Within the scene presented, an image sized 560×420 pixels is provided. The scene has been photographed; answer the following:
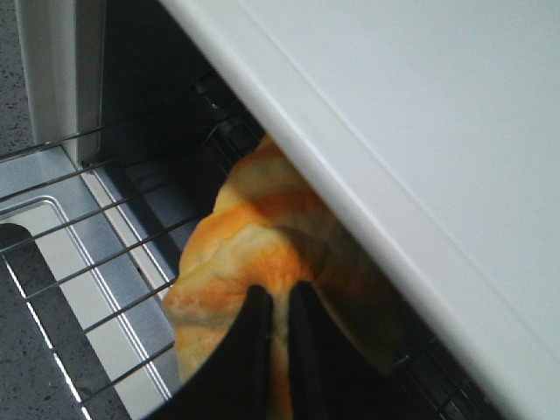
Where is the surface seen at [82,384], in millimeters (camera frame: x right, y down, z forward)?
(-104, 95, 224)

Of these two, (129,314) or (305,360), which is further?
(129,314)

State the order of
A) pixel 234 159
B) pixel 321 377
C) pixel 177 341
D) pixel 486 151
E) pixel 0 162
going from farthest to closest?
1. pixel 234 159
2. pixel 0 162
3. pixel 177 341
4. pixel 486 151
5. pixel 321 377

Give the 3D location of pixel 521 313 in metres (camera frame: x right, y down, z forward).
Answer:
(0.043, 0.020, 0.078)

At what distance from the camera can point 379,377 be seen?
2.85 inches

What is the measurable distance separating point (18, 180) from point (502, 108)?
0.734 ft

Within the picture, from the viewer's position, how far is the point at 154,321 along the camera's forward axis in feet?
0.691

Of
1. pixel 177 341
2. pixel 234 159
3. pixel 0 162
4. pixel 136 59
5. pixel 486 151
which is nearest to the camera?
pixel 486 151

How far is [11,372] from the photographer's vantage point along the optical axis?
21.6 cm

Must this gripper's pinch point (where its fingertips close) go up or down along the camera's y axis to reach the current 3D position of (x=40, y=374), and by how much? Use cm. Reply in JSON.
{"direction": "down", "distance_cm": 5.6}

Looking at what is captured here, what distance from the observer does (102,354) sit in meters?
0.197

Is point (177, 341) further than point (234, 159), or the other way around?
point (234, 159)

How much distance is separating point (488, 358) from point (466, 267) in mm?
16

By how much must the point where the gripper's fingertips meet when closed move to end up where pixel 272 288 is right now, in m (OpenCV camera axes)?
(-0.003, -0.009, -0.006)

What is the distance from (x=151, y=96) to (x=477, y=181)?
0.183m

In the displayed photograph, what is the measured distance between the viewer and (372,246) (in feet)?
0.261

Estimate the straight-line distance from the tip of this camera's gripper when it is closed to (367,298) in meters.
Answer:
0.024

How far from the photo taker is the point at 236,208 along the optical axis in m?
0.131

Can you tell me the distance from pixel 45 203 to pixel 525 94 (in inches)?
8.58

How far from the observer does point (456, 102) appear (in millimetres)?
106

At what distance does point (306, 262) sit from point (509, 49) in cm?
9.3

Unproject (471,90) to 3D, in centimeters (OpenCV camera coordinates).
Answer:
(4.9, -2.9, 11.2)

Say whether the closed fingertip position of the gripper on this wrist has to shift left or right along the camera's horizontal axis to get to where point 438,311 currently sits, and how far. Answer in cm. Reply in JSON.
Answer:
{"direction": "right", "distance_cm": 2.6}

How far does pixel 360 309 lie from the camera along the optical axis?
118 millimetres

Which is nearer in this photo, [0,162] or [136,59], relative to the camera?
[136,59]

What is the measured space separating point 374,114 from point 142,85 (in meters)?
0.160

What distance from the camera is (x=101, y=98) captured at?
209mm
